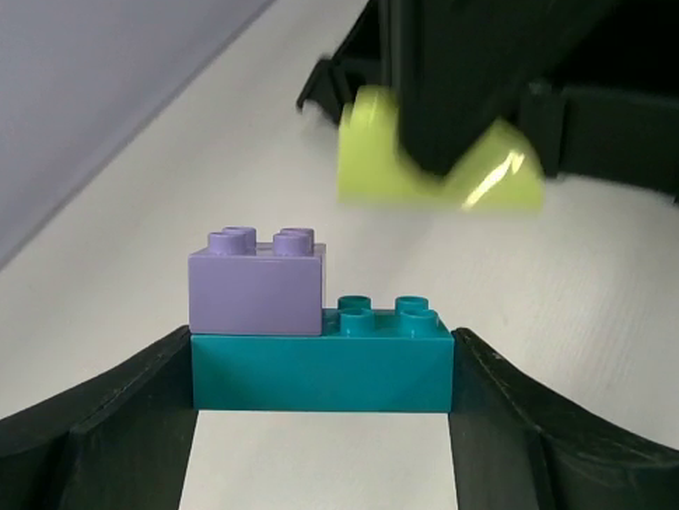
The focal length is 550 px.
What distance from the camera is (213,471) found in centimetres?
32.7

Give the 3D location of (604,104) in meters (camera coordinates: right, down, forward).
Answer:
(0.157, -0.089, 0.326)

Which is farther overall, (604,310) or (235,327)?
(604,310)

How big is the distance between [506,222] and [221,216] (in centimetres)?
22.6

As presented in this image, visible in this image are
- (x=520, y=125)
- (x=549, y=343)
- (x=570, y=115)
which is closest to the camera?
(x=549, y=343)

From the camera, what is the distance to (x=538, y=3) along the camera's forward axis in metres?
0.11

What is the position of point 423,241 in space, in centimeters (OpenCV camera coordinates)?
(6.0, -0.9, 39.2)

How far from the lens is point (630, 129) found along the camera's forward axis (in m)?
0.34

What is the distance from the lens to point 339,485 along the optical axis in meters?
0.30

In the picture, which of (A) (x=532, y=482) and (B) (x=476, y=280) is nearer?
(A) (x=532, y=482)

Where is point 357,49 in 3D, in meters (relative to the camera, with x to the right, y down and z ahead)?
(0.016, -0.179, 0.487)

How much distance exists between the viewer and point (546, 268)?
356 millimetres

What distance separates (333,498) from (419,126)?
248 mm

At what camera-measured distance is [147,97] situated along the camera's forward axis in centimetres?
59.2

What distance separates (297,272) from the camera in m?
0.13

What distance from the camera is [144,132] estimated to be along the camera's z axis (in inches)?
21.93

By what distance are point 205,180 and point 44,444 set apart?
43.5cm

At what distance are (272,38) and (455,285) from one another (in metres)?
0.38

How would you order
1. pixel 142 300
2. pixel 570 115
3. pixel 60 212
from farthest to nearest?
1. pixel 60 212
2. pixel 142 300
3. pixel 570 115

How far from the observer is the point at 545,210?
0.38 metres

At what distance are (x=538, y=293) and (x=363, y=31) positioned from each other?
283mm
